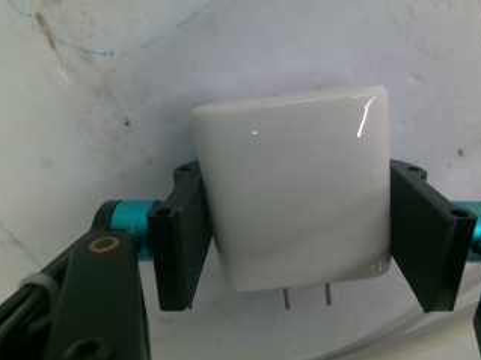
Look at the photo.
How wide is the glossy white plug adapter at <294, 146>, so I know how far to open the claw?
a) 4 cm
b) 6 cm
a) 4 cm

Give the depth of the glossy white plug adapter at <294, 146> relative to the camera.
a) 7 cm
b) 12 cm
a) 7 cm

